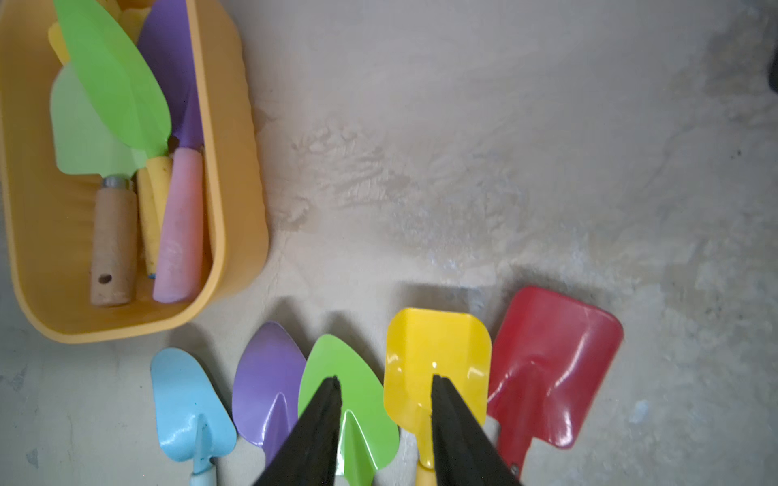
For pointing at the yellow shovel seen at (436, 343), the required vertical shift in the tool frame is down.
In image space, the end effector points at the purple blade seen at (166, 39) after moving up.
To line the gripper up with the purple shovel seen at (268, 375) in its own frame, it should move 91 mm to the left and 95 mm down.
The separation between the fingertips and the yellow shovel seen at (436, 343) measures 97 mm.
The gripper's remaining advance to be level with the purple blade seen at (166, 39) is 180 mm.
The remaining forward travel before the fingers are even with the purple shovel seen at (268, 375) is 83 mm.
